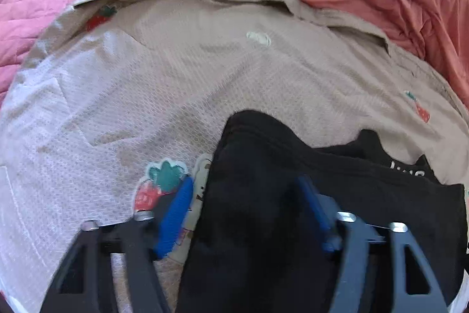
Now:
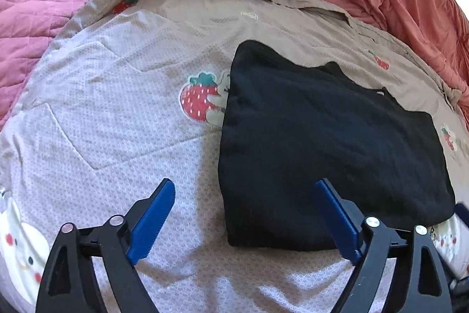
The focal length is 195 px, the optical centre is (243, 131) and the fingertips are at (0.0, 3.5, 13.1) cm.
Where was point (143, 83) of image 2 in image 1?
[90, 167]
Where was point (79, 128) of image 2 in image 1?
[33, 217]
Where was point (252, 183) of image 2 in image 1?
out of view
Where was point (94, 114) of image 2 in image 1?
[44, 201]
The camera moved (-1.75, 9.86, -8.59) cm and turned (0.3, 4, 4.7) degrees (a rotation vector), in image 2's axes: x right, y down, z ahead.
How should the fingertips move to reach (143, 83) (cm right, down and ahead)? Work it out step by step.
Match in image 1: (90, 167)
Lens distortion: too large to triangulate
Estimated depth ≈ 20.2 cm
Right of the camera ≈ -11.7 cm
Down from the camera ≈ -5.6 cm
Offset = (right, down, depth) - fingertips = (-11.7, -5.6, 20.2) - (0.0, 3.5, 13.1) = (-11.7, -9.1, 7.1) cm
Would the fingertips close on that exact spot? no
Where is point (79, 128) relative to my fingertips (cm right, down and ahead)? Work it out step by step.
Match in image 1: (33, 217)
Lens distortion: too large to triangulate
Estimated depth ≈ 15.3 cm
Right of the camera ≈ -17.5 cm
Down from the camera ≈ -0.3 cm
Offset = (right, down, depth) - fingertips = (-17.5, -0.3, 15.3) - (0.0, 3.5, 13.1) = (-17.5, -3.8, 2.2) cm
Would the fingertips close on that exact spot? no
